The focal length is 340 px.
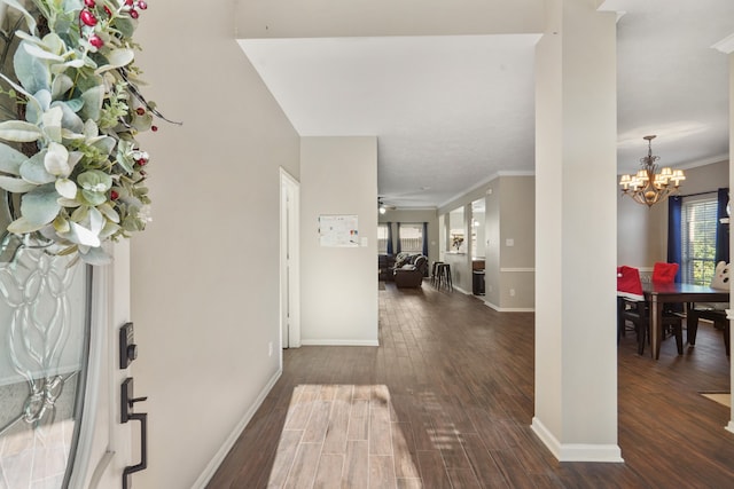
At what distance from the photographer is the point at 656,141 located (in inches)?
179

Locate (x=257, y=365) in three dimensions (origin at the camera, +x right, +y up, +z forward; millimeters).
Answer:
(-857, -951, 2629)

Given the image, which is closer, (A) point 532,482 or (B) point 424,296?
(A) point 532,482

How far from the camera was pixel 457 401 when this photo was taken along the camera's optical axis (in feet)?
8.93

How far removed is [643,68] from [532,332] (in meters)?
3.44

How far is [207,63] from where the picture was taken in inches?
72.1

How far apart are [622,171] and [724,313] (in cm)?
331

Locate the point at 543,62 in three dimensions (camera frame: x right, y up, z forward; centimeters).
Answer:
(116, 120, 221)

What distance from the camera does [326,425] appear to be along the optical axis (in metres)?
2.36

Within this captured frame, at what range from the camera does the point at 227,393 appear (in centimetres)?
209

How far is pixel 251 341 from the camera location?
252cm

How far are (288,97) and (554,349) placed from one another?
9.70 feet

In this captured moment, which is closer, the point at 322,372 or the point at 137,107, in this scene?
the point at 137,107

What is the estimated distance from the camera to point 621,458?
6.49 feet

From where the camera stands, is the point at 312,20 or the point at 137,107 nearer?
the point at 137,107

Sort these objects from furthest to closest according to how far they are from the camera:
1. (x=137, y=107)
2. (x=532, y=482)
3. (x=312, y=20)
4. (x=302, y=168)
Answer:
(x=302, y=168)
(x=312, y=20)
(x=532, y=482)
(x=137, y=107)

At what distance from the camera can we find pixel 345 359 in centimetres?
371

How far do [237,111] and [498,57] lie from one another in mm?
1894

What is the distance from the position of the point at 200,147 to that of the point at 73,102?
1317mm

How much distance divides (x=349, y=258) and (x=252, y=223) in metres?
1.81

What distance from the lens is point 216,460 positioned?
6.28 ft

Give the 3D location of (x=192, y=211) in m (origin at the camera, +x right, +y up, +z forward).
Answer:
(-0.88, 0.17, 1.69)

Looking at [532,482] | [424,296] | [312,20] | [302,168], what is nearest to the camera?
[532,482]
